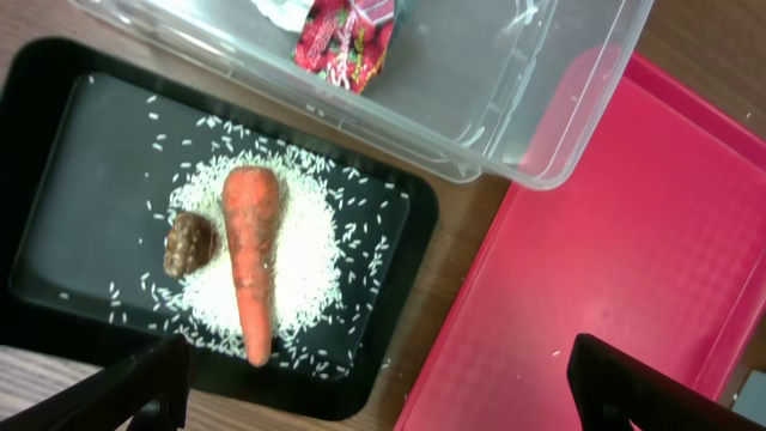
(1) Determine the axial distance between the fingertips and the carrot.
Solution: 14.8 cm
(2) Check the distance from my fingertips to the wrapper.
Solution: 22.4 cm
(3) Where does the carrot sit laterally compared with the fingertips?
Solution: left 9.0 cm
